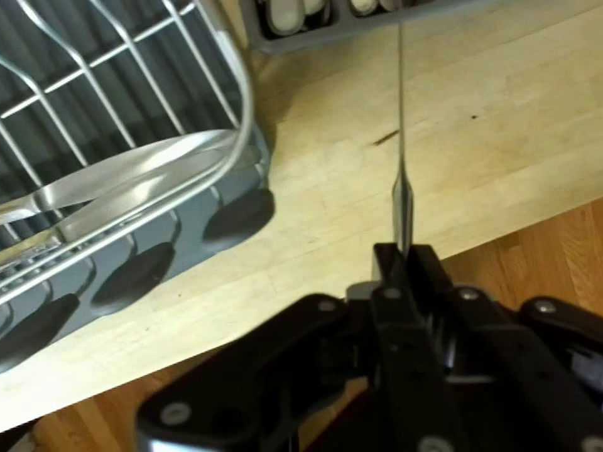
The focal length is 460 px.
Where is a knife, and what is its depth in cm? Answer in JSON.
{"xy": [85, 184], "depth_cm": 27.2}
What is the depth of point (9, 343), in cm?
21.9
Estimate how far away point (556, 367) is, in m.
0.091
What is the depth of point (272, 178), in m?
0.336
